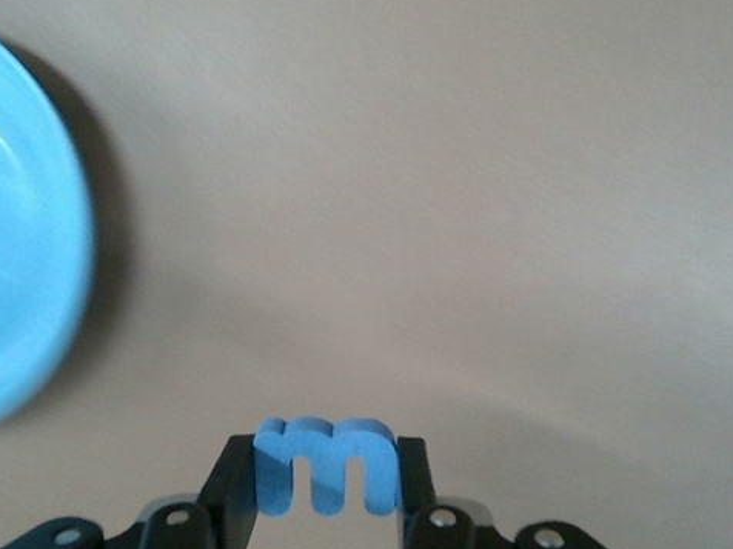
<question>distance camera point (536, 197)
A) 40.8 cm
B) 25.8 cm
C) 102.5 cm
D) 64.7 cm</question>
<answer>B)</answer>
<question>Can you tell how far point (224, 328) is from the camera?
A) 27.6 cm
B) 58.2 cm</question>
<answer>A)</answer>
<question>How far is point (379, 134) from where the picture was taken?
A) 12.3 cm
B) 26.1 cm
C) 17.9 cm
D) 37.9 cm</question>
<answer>B)</answer>
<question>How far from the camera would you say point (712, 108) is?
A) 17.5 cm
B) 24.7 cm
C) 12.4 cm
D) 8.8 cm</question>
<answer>B)</answer>
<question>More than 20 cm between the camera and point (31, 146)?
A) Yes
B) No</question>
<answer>A)</answer>
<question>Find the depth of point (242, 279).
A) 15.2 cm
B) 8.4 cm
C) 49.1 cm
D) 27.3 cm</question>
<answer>D)</answer>
